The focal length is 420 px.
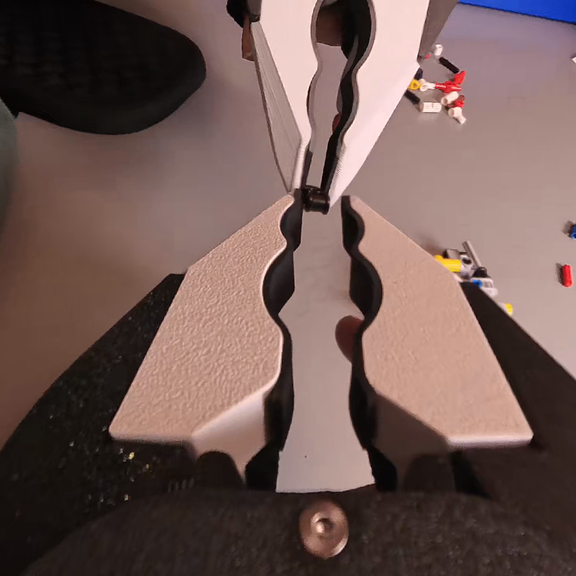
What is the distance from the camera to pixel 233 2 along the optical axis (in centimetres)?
16.1

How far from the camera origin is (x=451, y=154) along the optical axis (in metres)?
0.303

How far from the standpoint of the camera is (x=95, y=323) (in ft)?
0.707

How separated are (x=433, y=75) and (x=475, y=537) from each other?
403 mm

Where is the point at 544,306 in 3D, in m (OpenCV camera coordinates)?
(0.156, 0.009, 0.240)

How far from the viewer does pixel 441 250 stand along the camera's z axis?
10.03 inches

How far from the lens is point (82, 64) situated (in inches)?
11.25

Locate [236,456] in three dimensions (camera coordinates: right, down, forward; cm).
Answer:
(-0.8, 2.7, 7.6)

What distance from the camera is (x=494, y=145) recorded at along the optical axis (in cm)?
31.3

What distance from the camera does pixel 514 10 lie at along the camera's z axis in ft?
1.456

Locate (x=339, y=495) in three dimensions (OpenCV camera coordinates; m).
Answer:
(0.007, 0.025, 0.056)

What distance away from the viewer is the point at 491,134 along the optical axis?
321 mm

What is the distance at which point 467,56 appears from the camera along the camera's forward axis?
0.382 metres
